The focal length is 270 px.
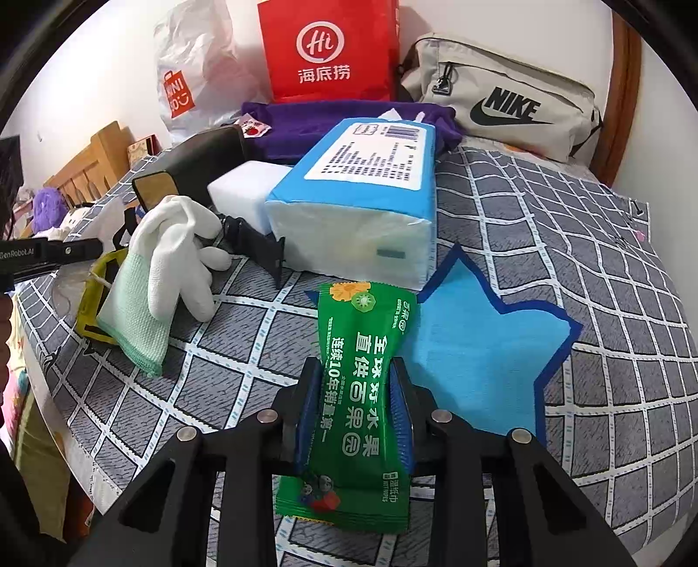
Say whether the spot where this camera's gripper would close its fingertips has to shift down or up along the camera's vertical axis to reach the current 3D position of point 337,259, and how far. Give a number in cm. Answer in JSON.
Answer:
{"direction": "up", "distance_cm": 5.8}

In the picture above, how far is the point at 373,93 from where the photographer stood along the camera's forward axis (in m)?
0.36

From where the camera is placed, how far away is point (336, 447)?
0.09 meters

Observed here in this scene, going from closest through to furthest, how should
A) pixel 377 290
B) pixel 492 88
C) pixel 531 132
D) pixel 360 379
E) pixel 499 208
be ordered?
pixel 360 379 < pixel 377 290 < pixel 499 208 < pixel 492 88 < pixel 531 132

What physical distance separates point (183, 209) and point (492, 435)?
0.633 ft

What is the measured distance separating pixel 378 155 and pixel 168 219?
13.8 centimetres

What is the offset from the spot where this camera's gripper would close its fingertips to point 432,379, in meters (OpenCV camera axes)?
(0.036, 0.003, -0.009)

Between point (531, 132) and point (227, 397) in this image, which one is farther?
point (531, 132)

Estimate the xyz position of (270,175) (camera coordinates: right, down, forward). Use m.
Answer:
(-0.061, -0.088, 0.175)

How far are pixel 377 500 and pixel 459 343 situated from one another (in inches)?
3.43

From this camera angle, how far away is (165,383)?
12.5 cm

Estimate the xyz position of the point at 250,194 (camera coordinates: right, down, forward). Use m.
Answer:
(-0.070, -0.069, 0.162)

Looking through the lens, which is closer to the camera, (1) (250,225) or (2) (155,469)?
(2) (155,469)

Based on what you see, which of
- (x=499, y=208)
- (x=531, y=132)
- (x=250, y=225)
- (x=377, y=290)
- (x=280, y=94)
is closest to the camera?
(x=377, y=290)

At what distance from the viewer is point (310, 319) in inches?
5.75

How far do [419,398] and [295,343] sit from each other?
7.5 centimetres

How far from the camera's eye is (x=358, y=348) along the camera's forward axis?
0.12 m

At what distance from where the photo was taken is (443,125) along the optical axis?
28.4cm

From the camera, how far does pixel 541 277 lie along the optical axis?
0.474ft

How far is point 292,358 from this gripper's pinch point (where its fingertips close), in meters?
0.03

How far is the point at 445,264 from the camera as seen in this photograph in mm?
169

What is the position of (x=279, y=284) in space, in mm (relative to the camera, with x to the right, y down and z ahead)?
(-46, -8, 161)

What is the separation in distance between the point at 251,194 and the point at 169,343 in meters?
0.11

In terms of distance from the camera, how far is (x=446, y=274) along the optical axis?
0.16m

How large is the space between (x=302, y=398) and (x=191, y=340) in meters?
0.10

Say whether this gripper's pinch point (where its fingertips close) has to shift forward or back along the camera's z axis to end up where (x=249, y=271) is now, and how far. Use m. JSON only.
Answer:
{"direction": "forward", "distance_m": 0.043}

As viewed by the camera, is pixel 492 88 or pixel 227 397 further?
pixel 492 88
